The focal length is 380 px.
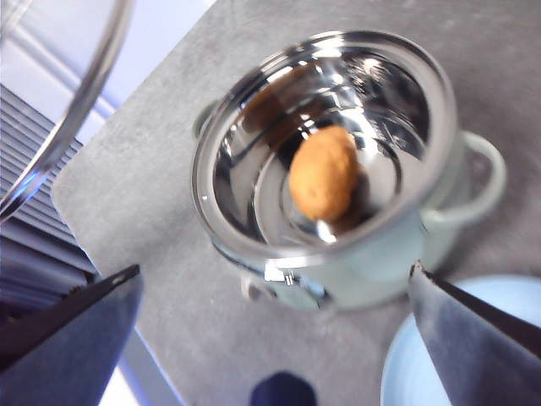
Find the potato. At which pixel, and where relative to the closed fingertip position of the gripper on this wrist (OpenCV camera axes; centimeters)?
[324,172], offset (4.3, -5.2, 21.1)

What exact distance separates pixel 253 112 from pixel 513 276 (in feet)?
0.940

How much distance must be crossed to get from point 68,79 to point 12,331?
4.475ft

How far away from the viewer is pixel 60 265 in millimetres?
1486

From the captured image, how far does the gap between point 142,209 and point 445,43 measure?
0.478 metres

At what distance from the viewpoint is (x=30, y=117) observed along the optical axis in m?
1.252

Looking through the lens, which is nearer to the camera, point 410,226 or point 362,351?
point 410,226

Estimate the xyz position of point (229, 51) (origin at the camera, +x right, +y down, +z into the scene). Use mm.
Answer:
(-86, -270, 684)

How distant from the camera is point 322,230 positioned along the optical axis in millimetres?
387

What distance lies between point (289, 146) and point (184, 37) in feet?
1.582

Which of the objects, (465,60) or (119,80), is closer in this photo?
(465,60)

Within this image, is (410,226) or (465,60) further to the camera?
(465,60)

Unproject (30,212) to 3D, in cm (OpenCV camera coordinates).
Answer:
(-87.4, 3.9, 135.4)

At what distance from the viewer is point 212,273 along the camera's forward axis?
1.539 feet

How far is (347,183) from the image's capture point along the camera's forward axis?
35.1 centimetres

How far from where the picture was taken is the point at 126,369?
487 mm

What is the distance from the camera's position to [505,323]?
93 mm

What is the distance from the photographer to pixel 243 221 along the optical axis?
0.375 m
